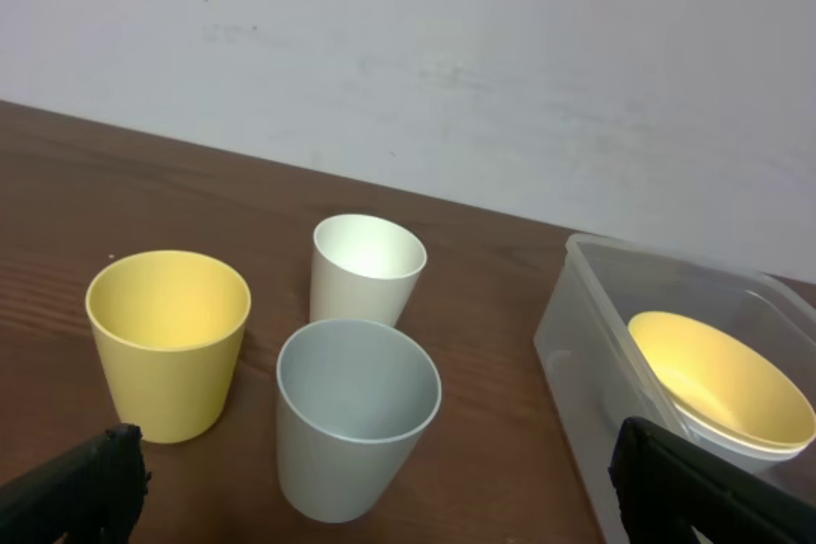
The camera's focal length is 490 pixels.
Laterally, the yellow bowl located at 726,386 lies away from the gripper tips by 10 inches right.
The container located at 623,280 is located 14 inches from the end effector's fingertips.
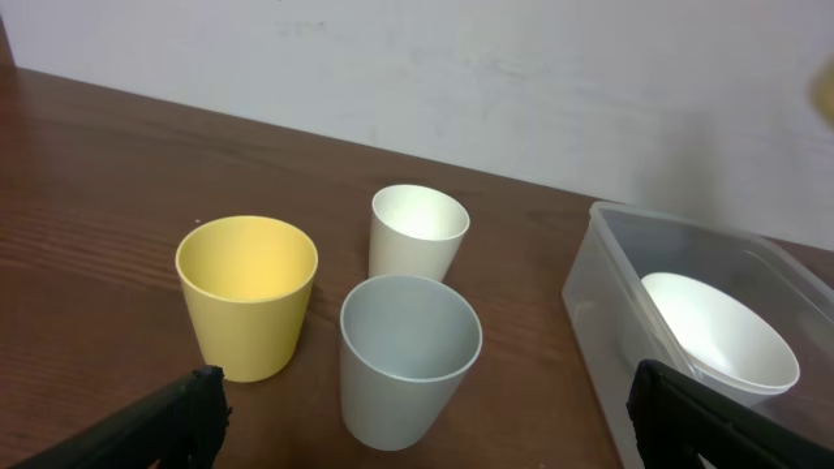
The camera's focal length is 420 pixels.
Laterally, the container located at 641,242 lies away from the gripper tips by 8 inches right.
